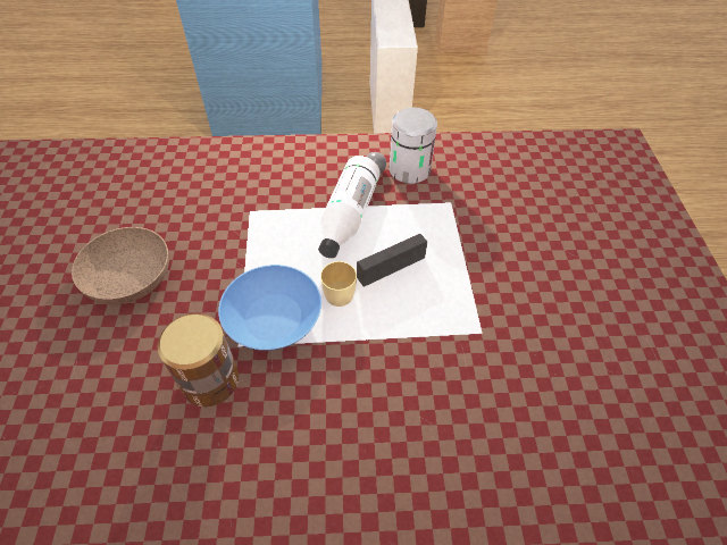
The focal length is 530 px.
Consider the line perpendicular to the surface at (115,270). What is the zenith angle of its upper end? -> 0°
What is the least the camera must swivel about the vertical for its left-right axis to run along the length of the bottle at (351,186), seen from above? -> 74°
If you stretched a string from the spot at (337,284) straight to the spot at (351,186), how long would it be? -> 6 inches
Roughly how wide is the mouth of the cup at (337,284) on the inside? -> 2 inches
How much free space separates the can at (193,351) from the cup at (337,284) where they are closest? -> 6 inches
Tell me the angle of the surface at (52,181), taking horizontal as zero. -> 0°
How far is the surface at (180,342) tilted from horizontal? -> 0°
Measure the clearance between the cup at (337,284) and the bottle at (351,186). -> 1 inch
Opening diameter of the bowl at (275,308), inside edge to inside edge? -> 5 inches
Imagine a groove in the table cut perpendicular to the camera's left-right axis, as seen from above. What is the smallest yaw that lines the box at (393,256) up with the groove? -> 59°
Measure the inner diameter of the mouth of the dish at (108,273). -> 5 inches
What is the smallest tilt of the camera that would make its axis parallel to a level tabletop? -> 52°
